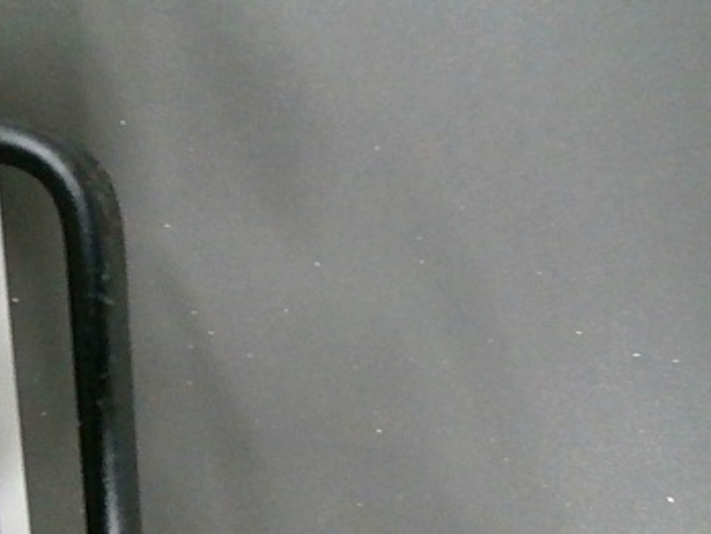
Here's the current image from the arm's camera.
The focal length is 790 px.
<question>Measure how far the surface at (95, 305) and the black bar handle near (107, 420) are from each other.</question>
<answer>About 20 millimetres.</answer>
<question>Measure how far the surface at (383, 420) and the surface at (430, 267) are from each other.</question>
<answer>About 60 millimetres.</answer>
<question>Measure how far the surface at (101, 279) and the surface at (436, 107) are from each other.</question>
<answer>About 169 millimetres.</answer>
